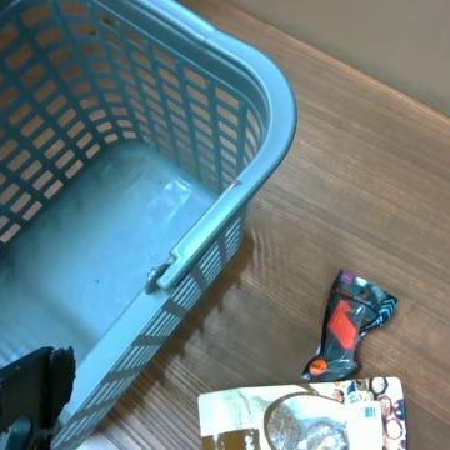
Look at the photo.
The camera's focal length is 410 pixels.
(1) sideways and vertical correction to aim the gripper at the grey plastic basket at column 21, row 88? Roughly is fine.
Solution: Left 254 mm; up 17 mm.
(2) How far past the fingertips, in the pointing direction, is the grey plastic basket at column 21, row 88? Roughly is fine.
Solution: 363 mm.
